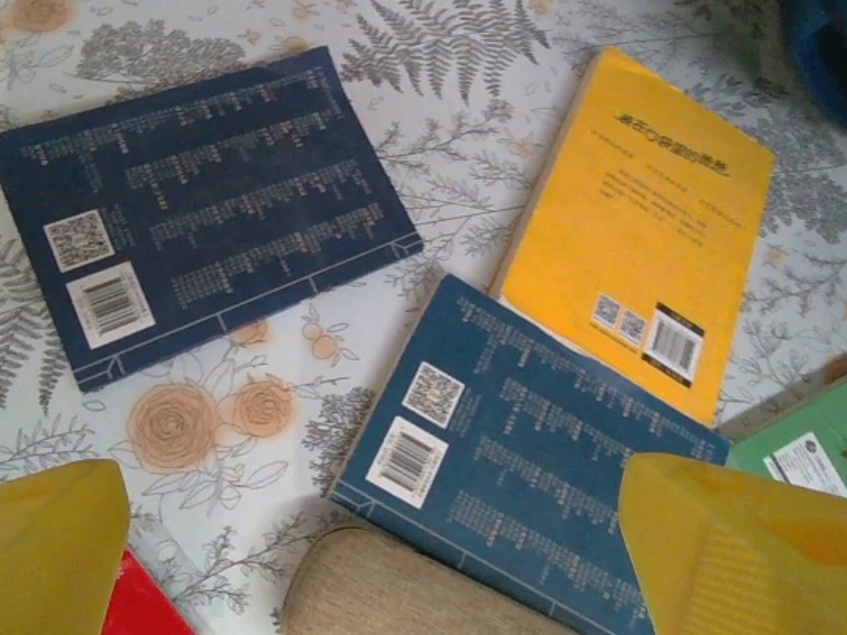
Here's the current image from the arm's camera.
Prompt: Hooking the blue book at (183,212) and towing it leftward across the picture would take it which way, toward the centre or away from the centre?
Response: away from the centre

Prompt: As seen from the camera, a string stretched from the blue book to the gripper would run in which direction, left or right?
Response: right

